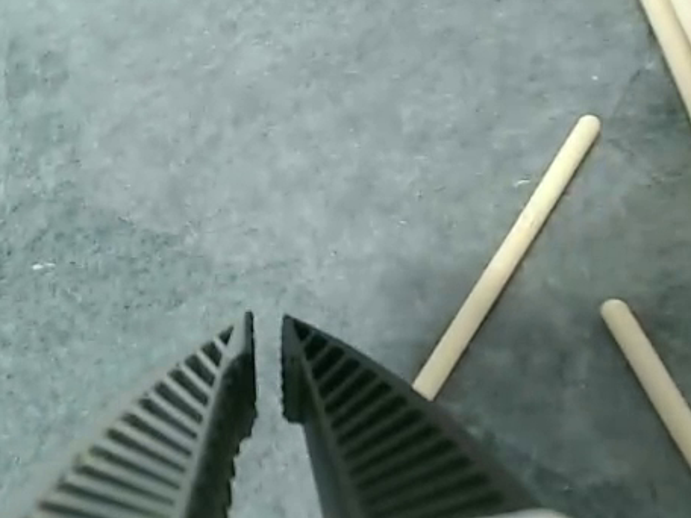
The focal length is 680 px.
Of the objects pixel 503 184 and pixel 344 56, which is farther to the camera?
pixel 344 56

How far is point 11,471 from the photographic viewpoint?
0.664 feet

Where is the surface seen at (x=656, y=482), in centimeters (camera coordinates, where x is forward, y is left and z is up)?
(14.8, -6.4, -4.6)

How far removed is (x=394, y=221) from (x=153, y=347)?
7.9cm

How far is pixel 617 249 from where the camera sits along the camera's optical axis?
0.539 ft

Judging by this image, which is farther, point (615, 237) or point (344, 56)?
point (344, 56)

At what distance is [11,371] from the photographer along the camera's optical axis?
0.21 m

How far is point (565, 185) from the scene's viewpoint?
17.3 cm

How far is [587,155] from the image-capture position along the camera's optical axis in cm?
17.4

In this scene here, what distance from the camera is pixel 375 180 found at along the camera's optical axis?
191mm

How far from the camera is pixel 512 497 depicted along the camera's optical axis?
0.280 ft

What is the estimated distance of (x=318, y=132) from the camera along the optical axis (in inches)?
7.98

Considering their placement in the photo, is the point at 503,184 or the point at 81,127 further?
the point at 81,127

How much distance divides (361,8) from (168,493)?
168mm

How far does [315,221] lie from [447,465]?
4.35 inches

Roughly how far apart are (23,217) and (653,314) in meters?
0.20

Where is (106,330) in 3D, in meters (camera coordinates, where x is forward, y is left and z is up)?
(0.206, 0.072, -0.022)

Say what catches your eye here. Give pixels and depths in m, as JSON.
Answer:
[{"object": "single chopstick", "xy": [509, 252], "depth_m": 0.171}]
